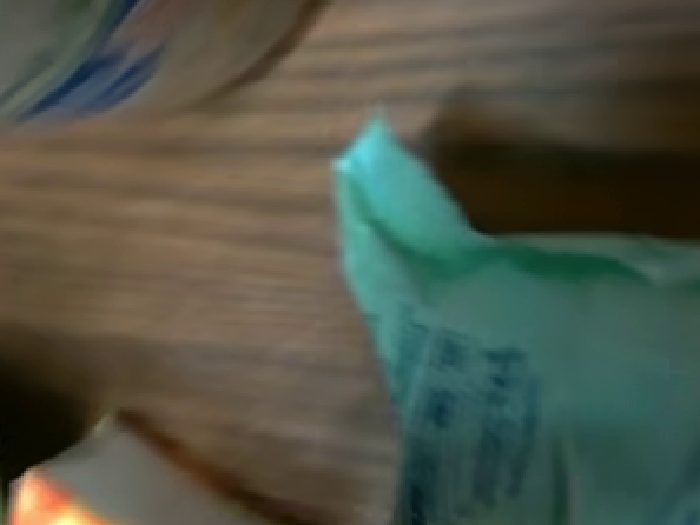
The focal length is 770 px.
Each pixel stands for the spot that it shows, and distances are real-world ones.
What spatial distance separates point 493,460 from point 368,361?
4.2cm

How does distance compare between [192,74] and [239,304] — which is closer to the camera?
[192,74]

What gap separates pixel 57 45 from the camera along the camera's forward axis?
68 millimetres

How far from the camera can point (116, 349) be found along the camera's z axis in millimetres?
140

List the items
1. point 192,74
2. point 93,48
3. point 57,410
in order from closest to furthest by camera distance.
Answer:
point 93,48
point 192,74
point 57,410

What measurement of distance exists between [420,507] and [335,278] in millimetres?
45

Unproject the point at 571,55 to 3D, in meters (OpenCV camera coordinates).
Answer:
(0.028, -0.026, 0.099)

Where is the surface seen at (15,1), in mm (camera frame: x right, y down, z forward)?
(-27, -21, 61)

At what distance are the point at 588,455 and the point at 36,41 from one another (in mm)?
65

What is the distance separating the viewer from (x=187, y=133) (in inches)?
4.87

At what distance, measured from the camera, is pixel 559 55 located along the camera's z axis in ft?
0.33

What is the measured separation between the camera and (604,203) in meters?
0.10

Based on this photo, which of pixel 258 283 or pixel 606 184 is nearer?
pixel 606 184

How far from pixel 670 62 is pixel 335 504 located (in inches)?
3.31

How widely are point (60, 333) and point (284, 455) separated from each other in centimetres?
5.1

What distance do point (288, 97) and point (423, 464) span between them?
2.35 inches

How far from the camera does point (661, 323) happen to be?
7.7cm

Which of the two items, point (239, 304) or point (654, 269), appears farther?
point (239, 304)

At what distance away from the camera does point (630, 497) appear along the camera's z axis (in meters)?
0.08

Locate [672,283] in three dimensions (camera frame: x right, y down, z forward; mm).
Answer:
(32, 2, 79)

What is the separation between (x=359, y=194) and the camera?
0.09m

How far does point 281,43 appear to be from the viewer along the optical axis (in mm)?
114

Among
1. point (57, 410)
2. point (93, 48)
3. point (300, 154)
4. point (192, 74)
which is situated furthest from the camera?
point (57, 410)
